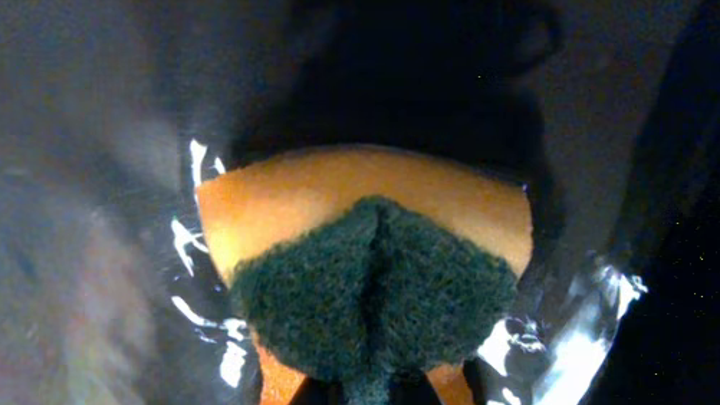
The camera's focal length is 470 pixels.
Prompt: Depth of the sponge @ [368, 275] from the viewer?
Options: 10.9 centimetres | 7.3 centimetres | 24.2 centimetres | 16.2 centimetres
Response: 7.3 centimetres

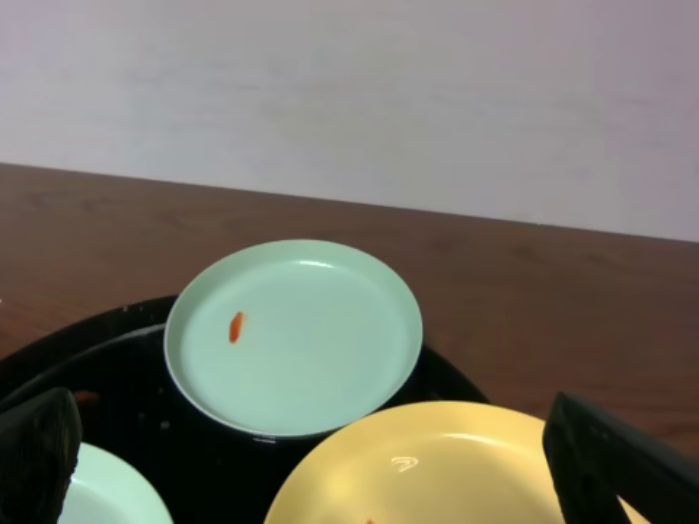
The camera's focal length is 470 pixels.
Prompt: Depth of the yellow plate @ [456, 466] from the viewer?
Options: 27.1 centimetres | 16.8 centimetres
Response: 27.1 centimetres

